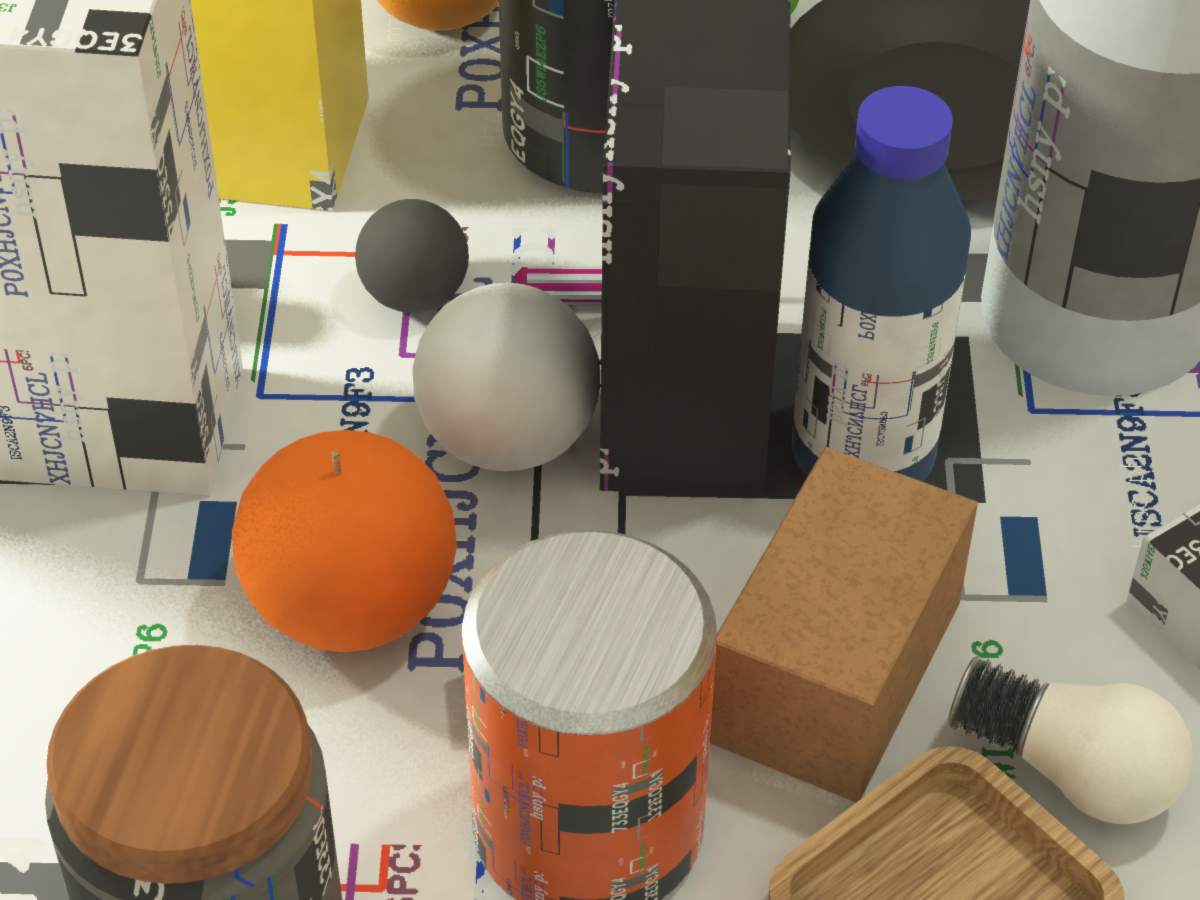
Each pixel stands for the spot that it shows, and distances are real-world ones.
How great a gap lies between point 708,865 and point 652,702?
11.2 cm

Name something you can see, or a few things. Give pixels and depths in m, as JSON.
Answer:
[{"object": "jar", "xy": [189, 784], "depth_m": 0.697}, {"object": "can", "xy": [589, 717], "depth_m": 0.724}]

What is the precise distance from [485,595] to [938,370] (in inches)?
8.26

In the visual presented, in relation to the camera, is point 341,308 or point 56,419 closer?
point 56,419

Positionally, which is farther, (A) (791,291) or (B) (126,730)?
(A) (791,291)

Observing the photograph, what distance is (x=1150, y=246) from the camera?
0.897 meters

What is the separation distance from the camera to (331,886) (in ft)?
2.446

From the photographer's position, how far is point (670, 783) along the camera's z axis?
75.9 cm

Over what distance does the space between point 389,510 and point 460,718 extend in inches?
3.03

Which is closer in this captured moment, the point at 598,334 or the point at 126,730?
the point at 126,730

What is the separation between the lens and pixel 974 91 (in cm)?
106.1

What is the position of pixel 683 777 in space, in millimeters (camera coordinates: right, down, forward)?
(25, 97, 763)

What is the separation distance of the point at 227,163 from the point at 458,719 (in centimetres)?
26.9

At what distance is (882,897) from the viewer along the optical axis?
2.652 ft

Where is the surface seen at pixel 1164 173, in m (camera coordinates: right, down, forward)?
(0.191, -0.093, 0.871)

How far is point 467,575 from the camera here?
896mm

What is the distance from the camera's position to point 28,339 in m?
0.865

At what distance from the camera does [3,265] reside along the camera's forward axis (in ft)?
2.754
